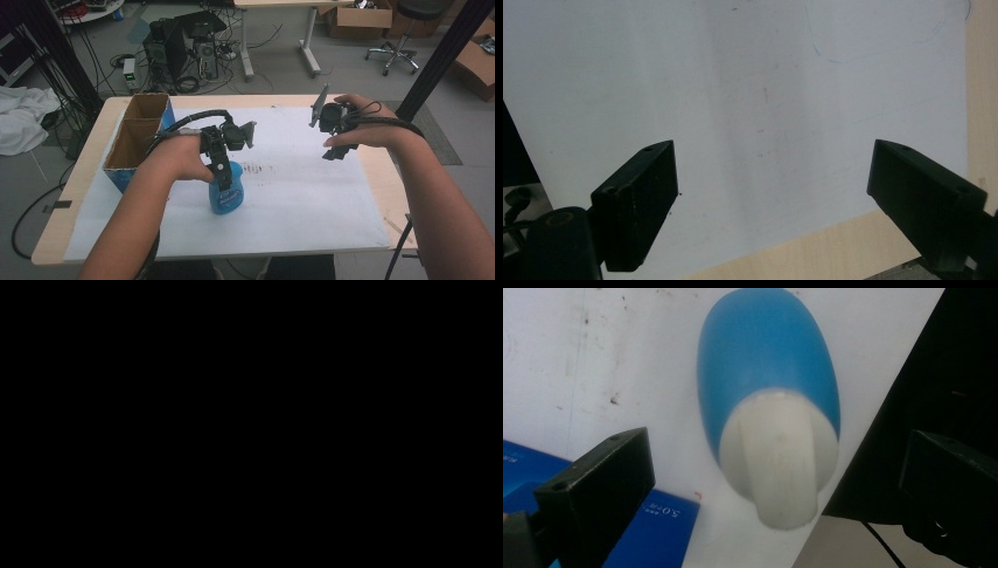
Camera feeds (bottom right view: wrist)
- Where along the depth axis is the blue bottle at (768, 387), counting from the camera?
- About 7.2 centimeters.
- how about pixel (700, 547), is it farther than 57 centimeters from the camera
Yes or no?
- No.
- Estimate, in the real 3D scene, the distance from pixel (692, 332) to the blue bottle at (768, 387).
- About 18.8 centimeters.
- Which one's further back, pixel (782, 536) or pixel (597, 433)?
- Pixel (782, 536).
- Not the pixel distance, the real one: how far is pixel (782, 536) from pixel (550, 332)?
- About 32.8 centimeters.
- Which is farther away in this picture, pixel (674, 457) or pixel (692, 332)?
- Pixel (674, 457).
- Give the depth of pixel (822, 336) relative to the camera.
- About 23.3 centimeters.
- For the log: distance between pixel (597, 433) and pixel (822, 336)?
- About 24.9 centimeters.
